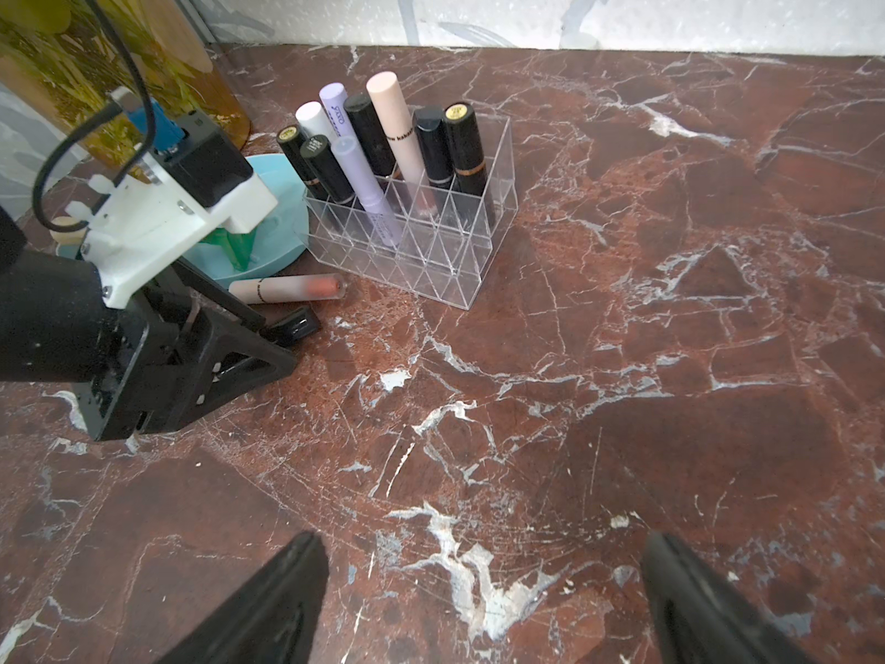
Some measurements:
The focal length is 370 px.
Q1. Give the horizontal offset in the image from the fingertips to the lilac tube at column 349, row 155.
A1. left by 3.3 inches

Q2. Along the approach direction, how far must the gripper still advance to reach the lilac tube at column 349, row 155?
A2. 7.5 inches

